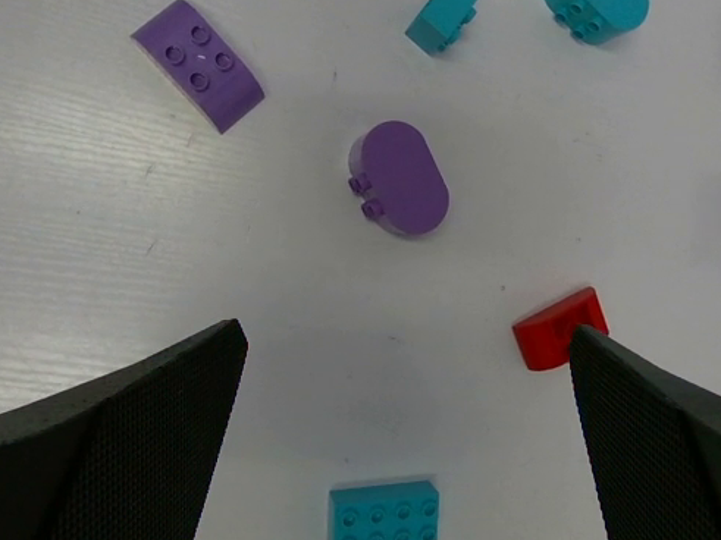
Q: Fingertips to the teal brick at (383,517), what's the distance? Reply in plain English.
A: It measures 21.7 cm.
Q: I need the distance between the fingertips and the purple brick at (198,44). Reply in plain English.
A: 20.6 cm from the fingertips.
